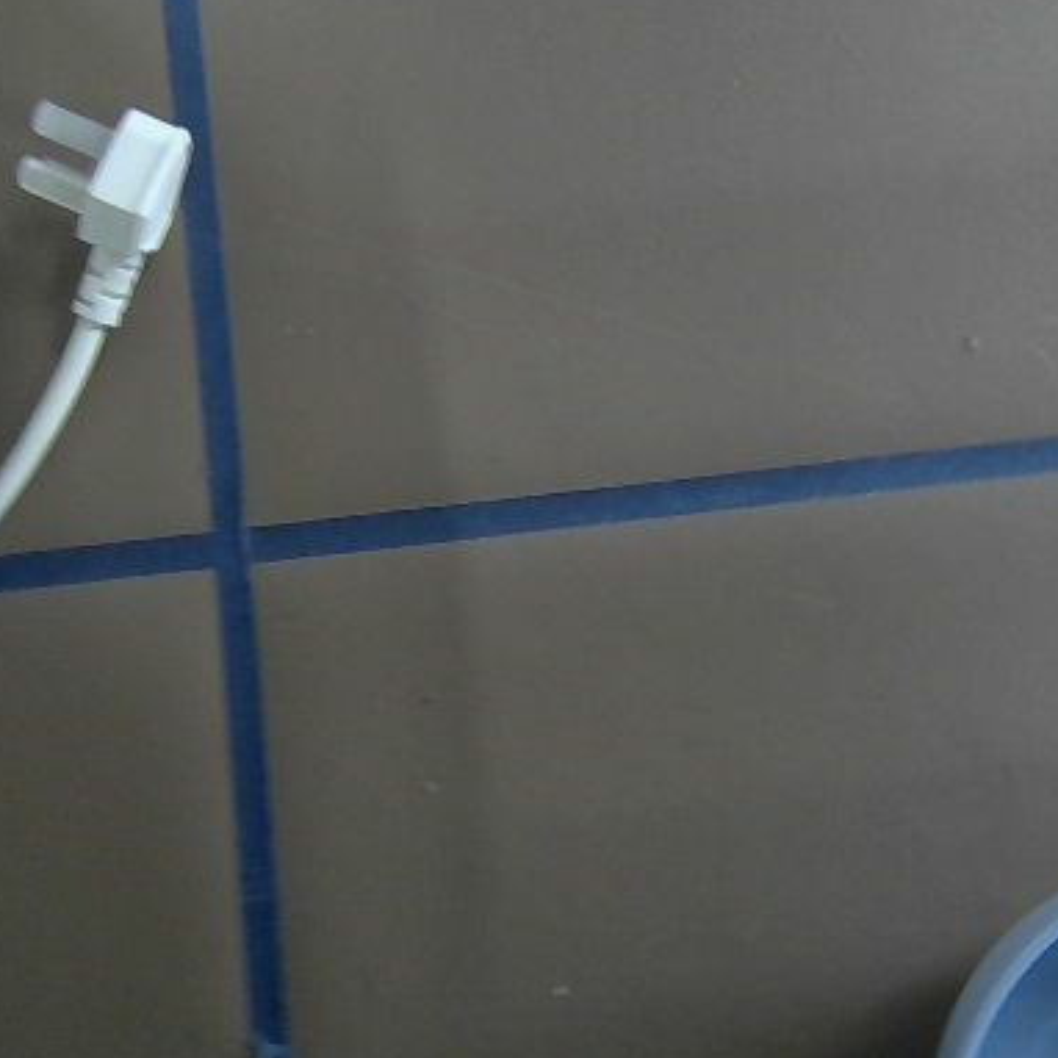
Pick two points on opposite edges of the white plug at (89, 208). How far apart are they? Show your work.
Actual size ~ 4.0 cm
Edges: (23, 190), (167, 230)
Apparent size = sqrt((167 - 23)**2 + (230 - 190)**2) = 149 px
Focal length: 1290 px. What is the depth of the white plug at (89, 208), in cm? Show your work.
Distance = focal length * actual size / apparent size = 1290 * 4.0 / 149 = 34.6 cm
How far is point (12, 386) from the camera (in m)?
0.344
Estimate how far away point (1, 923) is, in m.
0.336
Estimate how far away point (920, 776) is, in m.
0.345
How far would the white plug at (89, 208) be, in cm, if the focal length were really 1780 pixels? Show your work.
Distance = focal length * actual size / apparent size = 1780 * 4.0 / 149 = 47.8 cm
